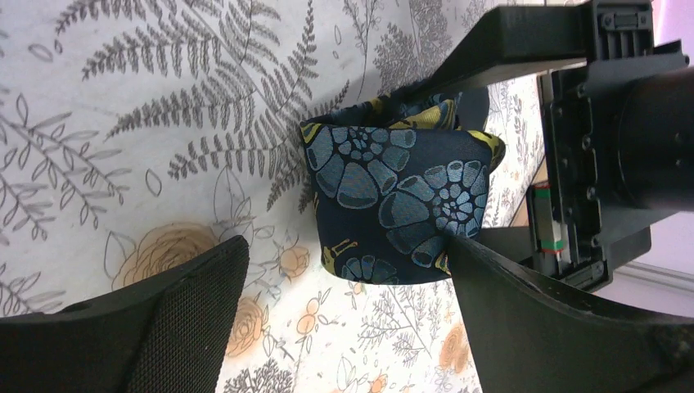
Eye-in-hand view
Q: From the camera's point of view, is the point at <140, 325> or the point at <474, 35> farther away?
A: My answer is the point at <474, 35>.
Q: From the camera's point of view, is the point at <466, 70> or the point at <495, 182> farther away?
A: My answer is the point at <495, 182>.
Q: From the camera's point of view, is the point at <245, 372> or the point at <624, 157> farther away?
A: My answer is the point at <245, 372>.
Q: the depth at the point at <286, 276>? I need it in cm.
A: It's about 17.4 cm away.
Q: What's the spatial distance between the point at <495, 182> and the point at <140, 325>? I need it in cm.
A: Roughly 34.2 cm.
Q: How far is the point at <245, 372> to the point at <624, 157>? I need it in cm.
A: I get 18.7 cm.
